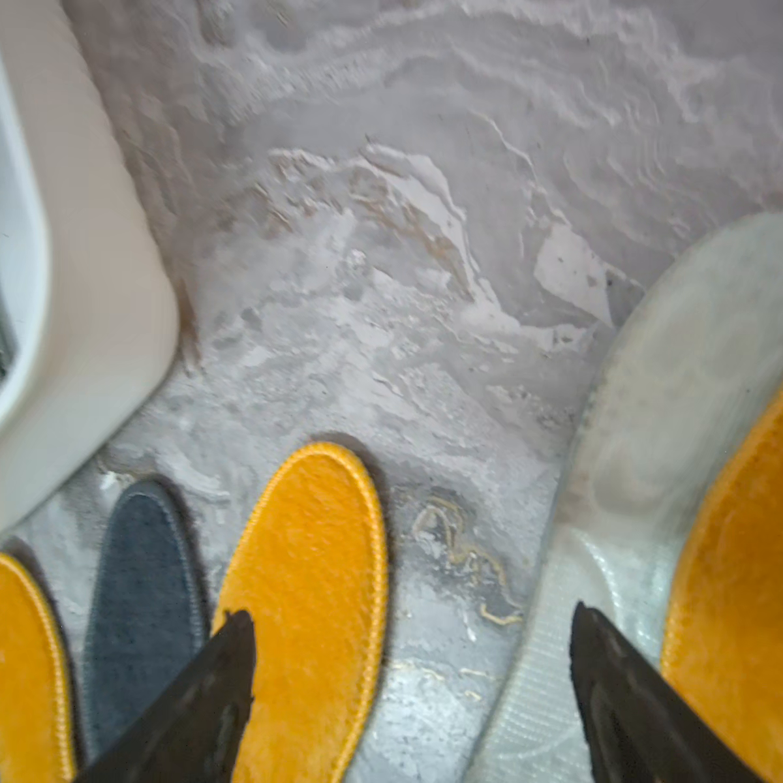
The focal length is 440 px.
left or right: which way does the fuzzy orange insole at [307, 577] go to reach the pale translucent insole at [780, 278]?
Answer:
right
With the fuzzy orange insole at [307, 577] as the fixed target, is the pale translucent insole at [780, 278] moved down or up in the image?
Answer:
down
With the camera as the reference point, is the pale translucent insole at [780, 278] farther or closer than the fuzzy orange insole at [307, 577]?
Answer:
closer
